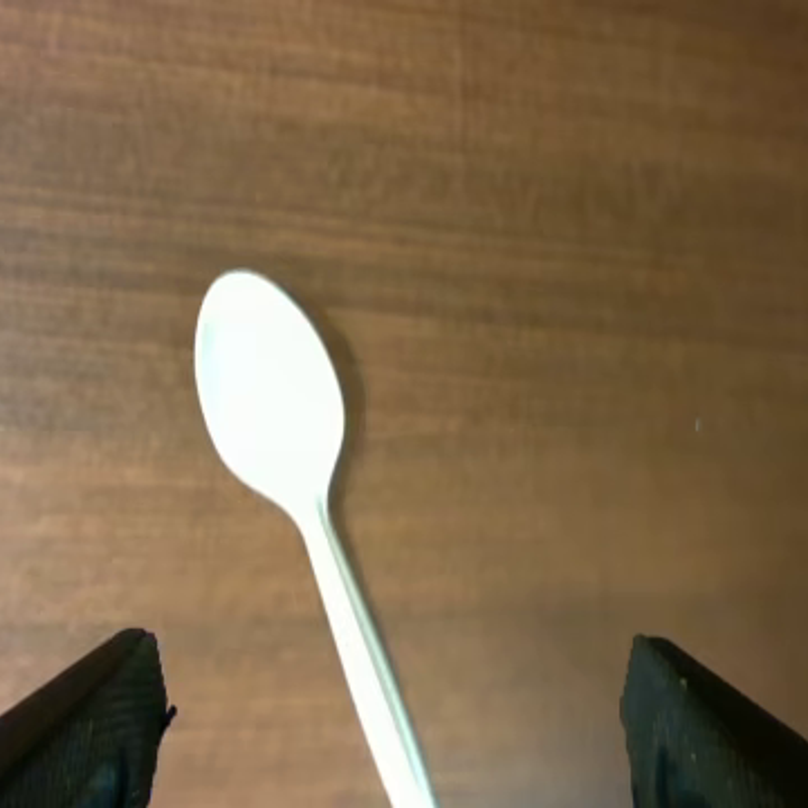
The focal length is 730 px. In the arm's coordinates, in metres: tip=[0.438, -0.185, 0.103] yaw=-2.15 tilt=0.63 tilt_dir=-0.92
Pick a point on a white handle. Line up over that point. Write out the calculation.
White handle: at (387, 728)
Where the gripper would land: (298, 590)
Offset right in the picture ≈ 0.025 m
Offset up in the picture ≈ -0.038 m
Picture right, in the arm's axes = (cos(yaw), sin(yaw)) = (cos(-2.15), sin(-2.15)) = (-0.547, -0.837)
Picture up, in the arm's axes = (-sin(yaw), cos(yaw)) = (0.837, -0.547)
Move = offset right · picture right + offset up · picture up = 0.025 · (-0.547, -0.837) + (-0.038) · (0.837, -0.547) = (-0.045, 0.000) m
New position = tip + move = (0.438, -0.185) + (-0.045, 0.000) = (0.393, -0.185) m
Length of the move = √((-0.045)² + 0.000²) = 0.045 m
Lined up before moving (within 0.02 m)? 0.045 ≥ 0.02, so no
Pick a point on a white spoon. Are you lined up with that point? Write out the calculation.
White spoon: at (272, 405)
Where the gripper would land: (298, 590)
Offset right in the picture ≈ -0.009 m
Offset up in the picture ≈ 0.052 m
Picture right, in the arm's axes = (cos(yaw), sin(yaw)) = (cos(-2.15), sin(-2.15)) = (-0.547, -0.837)
Picture up, in the arm's axes = (-sin(yaw), cos(yaw)) = (0.837, -0.547)
Move = offset right · picture right + offset up · picture up = -0.009 · (-0.547, -0.837) + 0.052 · (0.837, -0.547) = (0.048, -0.021) m
New position = tip + move = (0.438, -0.185) + (0.048, -0.021) = (0.486, -0.206) m
Length of the move = √(0.048² + (-0.021)²) = 0.052 m
Lined up (within 0.02 m)? 0.052 ≥ 0.02, so no
